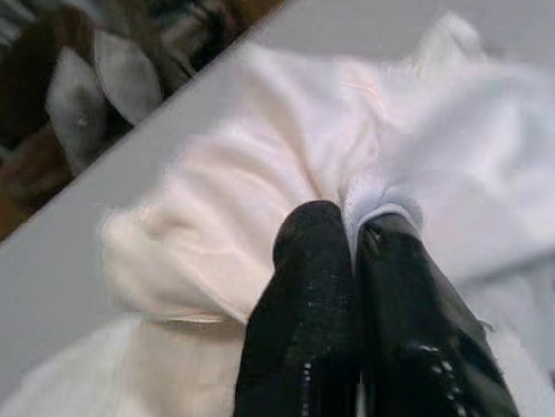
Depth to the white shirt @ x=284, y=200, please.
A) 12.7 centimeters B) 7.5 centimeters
A) 12.7 centimeters
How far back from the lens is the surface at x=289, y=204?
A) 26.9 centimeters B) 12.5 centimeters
B) 12.5 centimeters
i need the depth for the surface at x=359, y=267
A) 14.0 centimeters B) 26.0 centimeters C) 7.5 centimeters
C) 7.5 centimeters
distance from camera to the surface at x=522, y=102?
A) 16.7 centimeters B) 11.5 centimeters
A) 16.7 centimeters
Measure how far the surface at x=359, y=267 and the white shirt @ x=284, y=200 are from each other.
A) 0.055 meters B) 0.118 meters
A) 0.055 meters
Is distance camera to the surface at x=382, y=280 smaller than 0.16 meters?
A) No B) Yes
B) Yes
